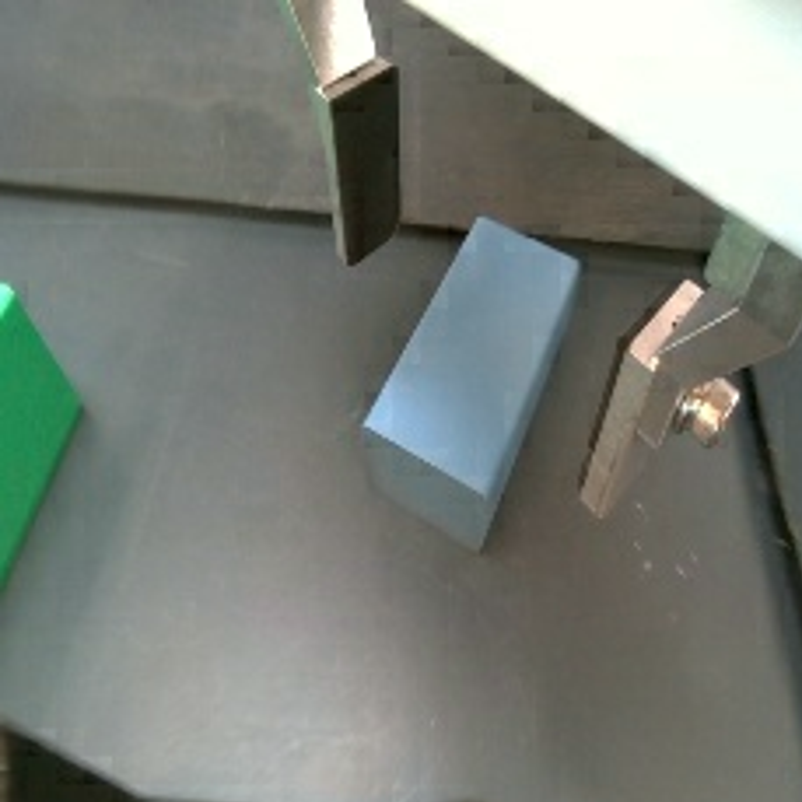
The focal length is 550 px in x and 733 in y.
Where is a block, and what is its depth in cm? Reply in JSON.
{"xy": [443, 436], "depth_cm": 19.2}
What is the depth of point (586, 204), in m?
0.27
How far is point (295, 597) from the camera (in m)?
0.20
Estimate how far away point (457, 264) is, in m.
0.23
